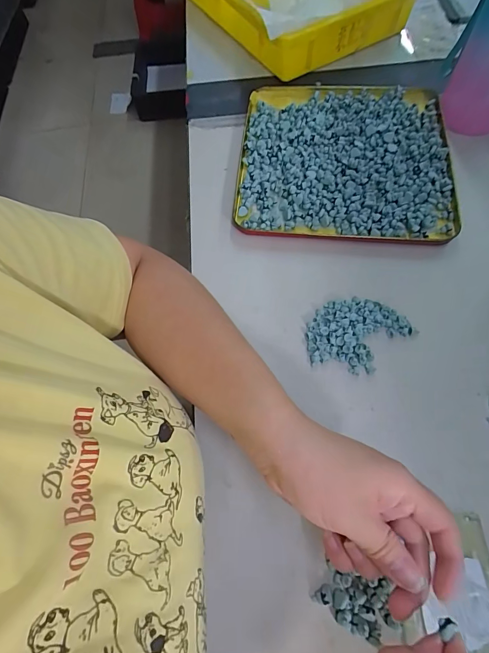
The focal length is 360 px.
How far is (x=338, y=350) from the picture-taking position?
32.9cm

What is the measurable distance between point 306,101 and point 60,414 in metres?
0.472

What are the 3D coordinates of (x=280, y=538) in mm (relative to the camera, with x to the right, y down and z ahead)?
(28, 167, 280)

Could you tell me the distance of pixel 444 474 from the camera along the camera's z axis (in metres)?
0.291

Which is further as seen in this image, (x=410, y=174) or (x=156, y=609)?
(x=410, y=174)

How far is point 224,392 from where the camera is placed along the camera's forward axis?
0.249 meters

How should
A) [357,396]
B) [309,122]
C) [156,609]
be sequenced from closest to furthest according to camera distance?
[156,609] < [357,396] < [309,122]

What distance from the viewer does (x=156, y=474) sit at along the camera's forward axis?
0.217 meters

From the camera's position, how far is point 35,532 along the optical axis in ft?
0.517

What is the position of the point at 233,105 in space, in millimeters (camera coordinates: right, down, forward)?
(-16, -306, 496)

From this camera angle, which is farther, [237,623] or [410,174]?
[410,174]

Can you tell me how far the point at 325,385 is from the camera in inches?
12.73

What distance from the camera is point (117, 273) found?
293 millimetres

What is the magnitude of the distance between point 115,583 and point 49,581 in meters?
0.043

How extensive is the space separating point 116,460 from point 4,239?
14.4cm

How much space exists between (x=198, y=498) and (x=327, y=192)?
0.336 m

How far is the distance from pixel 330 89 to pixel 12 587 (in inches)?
22.30

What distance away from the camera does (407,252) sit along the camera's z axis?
37.2 cm

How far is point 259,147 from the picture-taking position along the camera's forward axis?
438 mm

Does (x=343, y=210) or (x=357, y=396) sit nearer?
(x=357, y=396)

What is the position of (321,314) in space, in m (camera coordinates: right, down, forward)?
(0.075, -0.012, 0.347)

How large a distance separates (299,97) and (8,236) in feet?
1.408

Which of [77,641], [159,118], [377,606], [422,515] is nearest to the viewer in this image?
[77,641]
